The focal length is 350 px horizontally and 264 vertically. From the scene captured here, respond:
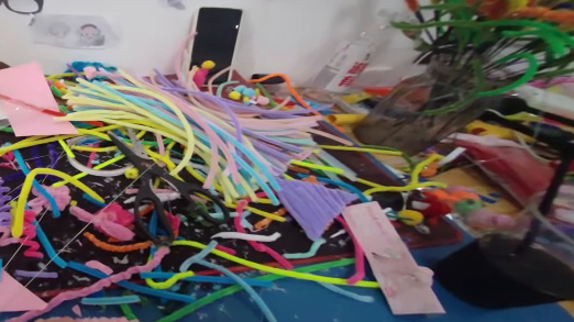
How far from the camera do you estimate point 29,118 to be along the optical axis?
0.34 m

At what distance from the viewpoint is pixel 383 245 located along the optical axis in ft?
1.35

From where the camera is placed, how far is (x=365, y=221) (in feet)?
1.42

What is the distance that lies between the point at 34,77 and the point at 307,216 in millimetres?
419

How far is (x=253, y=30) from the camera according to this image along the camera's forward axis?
2.172 feet

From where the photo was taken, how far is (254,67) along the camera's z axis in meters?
0.74

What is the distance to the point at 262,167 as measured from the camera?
16.35 inches

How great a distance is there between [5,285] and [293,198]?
0.998 feet

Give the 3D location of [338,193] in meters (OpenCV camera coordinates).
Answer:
(0.047, 0.045, 0.447)

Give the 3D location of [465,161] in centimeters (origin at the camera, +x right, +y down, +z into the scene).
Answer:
(24.5, -0.1, 74.8)

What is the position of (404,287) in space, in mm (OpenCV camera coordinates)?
(87, 142, 386)

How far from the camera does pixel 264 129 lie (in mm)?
485

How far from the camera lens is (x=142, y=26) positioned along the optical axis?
1.749ft

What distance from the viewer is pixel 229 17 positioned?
0.60 meters
